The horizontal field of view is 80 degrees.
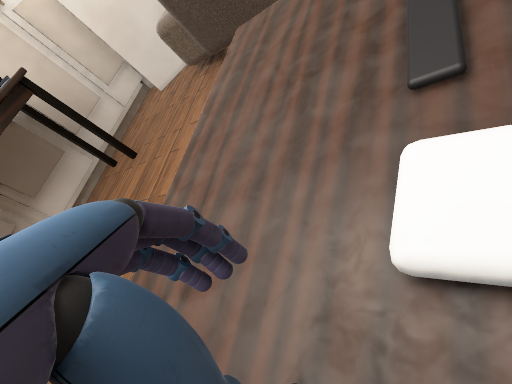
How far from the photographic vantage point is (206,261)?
0.706 feet

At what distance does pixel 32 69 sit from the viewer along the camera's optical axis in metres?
2.163

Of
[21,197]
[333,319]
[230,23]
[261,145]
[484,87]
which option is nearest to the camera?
[333,319]

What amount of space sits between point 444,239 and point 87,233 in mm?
211

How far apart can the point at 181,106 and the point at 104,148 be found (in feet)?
2.730

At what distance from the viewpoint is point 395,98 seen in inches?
13.53

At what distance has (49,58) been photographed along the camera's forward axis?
227.1cm

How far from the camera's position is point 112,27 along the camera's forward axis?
7.504ft

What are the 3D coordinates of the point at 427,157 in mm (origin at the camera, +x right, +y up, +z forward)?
(136, 27, 244)

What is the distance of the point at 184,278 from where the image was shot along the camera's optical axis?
0.698 ft

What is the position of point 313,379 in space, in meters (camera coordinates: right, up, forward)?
(0.046, -0.150, 0.246)

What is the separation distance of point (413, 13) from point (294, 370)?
421 mm

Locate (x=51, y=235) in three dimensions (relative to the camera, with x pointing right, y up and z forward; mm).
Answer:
(-56, -12, 84)

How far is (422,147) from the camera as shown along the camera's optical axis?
9.89 inches

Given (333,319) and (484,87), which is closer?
(333,319)

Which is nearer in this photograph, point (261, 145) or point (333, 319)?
point (333, 319)

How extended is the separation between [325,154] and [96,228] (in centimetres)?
30.7

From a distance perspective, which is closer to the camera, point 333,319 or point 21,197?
point 333,319

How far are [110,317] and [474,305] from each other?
0.229 metres

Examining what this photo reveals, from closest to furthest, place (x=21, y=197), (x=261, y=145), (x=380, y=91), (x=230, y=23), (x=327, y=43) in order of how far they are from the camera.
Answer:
(x=380, y=91) → (x=261, y=145) → (x=327, y=43) → (x=230, y=23) → (x=21, y=197)

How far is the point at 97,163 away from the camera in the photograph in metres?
2.442

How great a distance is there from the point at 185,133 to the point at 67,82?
1210 mm

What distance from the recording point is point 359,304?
0.253m
